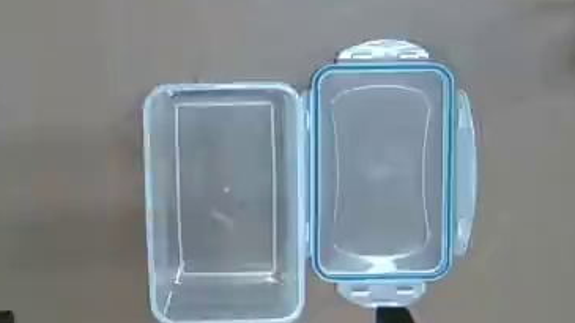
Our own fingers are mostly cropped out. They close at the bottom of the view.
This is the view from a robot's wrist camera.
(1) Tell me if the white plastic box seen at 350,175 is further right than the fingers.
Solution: yep
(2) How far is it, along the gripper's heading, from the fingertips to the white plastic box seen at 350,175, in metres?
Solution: 0.404
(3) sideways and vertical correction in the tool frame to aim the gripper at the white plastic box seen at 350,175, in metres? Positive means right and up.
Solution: 0.113, -0.063
